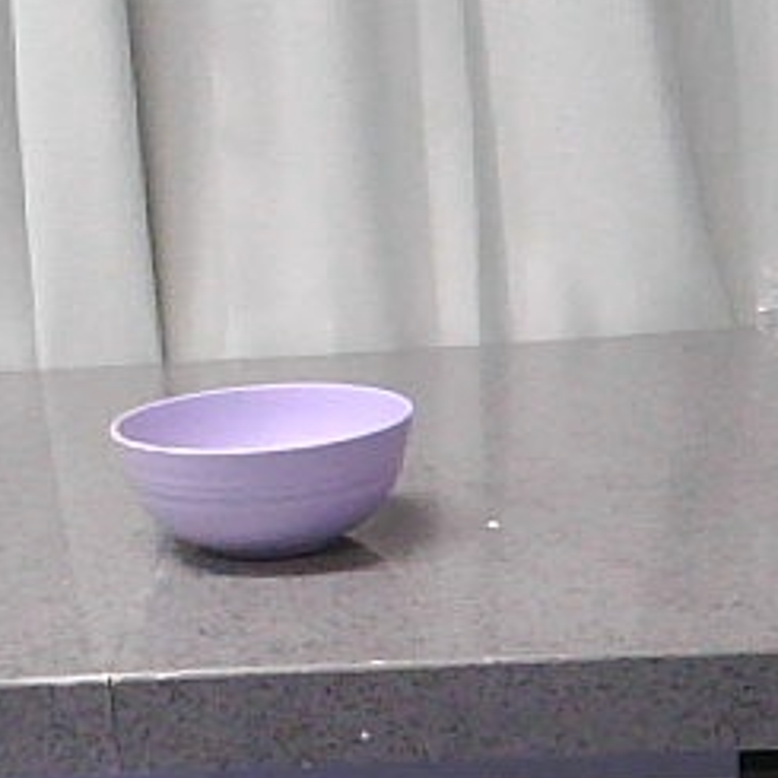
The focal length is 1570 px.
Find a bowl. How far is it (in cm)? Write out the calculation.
Pixel: (258, 474)
Opposite edges: (132, 481), (401, 461)
Size in pixels = sqrt((401 - 132)**2 + (481 - 461)**2) = 270 px
Actual size ~ 11.3 cm
Depth = focal length * actual size / size in pixels = 1570 * 11.3 / 270 = 65.7 cm
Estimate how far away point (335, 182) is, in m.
1.128
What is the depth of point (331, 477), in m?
0.638
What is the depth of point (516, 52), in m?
1.103
